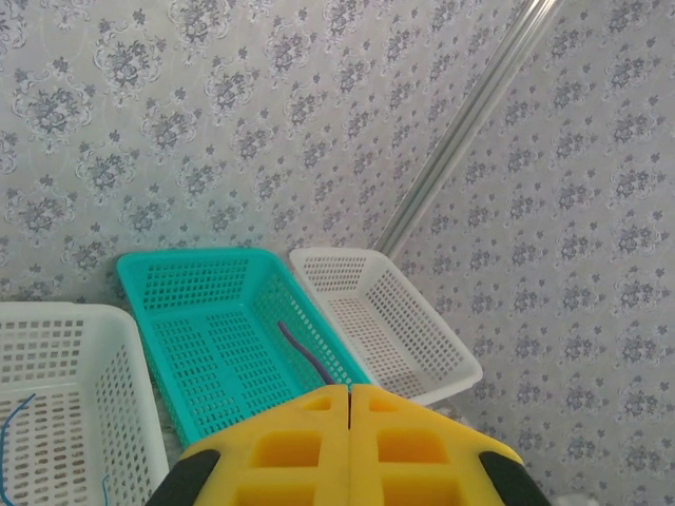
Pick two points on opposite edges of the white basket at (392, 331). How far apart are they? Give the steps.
Actual size ≈ 35.4 cm
Edges: (324, 248), (446, 397)
Apparent size = √((446 − 324)² + (397 − 248)²) = 193 px
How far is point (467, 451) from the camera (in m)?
0.063
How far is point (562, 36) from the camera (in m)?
0.702
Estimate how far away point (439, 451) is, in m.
0.067
